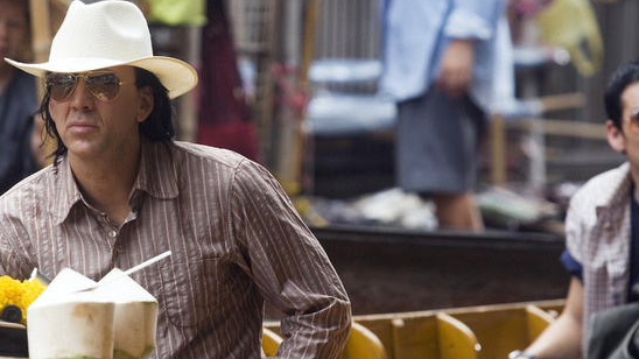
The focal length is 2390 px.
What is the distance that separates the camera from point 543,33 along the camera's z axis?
19.3 meters

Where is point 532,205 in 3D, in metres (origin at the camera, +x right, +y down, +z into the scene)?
(1.39, 0.17, 15.62)

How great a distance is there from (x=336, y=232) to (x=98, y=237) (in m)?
4.22

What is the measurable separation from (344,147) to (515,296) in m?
9.15

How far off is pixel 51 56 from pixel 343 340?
97cm

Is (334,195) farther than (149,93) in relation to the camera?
Yes

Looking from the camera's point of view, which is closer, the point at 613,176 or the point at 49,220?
the point at 49,220

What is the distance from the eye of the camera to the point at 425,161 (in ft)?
39.0

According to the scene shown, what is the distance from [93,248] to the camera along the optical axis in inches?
219

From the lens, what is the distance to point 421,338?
8.23 metres

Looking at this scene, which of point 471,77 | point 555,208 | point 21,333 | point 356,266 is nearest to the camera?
point 21,333

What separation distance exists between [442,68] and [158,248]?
19.9ft

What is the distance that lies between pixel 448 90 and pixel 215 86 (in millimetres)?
1421

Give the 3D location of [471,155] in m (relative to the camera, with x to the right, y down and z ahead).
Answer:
(0.76, -0.12, 11.97)

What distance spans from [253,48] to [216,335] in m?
7.91

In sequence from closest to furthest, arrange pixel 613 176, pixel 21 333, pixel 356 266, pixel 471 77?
pixel 21 333, pixel 613 176, pixel 356 266, pixel 471 77

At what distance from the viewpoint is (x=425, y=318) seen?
8205 mm

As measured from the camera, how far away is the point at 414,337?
8.17 metres

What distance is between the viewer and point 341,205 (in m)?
16.1

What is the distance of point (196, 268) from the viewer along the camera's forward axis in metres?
5.54

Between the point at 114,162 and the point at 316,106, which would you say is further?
the point at 316,106

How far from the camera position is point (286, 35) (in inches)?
535

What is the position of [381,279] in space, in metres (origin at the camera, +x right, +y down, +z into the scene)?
(0.26, 0.42, 10.06)
